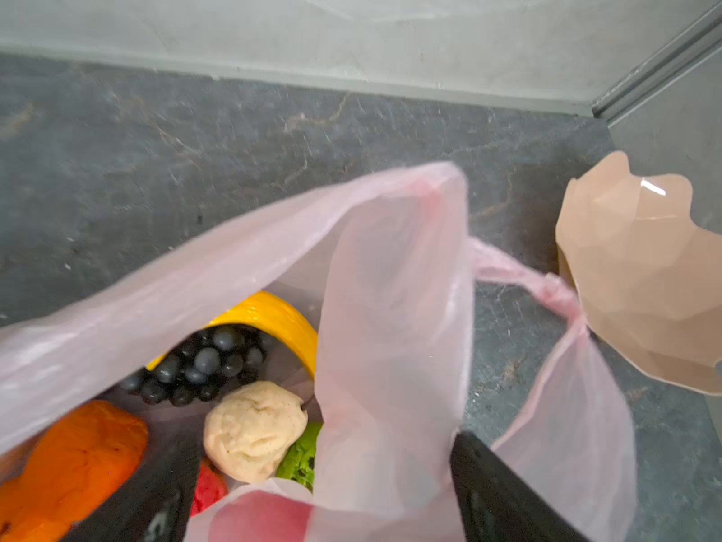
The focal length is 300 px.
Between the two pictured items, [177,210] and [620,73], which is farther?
[620,73]

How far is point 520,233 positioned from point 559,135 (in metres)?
0.185

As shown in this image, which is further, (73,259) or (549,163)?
(549,163)

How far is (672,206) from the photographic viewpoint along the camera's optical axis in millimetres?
426

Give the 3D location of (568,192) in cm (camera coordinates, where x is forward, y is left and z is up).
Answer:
(35.7, -22.1, 8.0)

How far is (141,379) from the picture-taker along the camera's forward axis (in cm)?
20.0

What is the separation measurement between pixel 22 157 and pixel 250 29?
0.263 meters

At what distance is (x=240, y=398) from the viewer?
0.214 m

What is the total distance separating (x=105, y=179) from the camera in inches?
10.83

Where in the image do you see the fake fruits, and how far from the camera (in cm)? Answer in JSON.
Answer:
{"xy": [202, 362], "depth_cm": 20.6}

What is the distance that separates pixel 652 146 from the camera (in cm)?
52.0

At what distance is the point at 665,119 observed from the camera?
0.505 meters

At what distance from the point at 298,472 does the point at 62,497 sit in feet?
0.475

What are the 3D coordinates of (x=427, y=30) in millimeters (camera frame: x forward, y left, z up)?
(377, -78, 271)

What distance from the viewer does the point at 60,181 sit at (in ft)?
0.859

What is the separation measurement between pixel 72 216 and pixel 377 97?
0.368 m

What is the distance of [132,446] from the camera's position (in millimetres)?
201

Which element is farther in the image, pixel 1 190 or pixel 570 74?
pixel 570 74
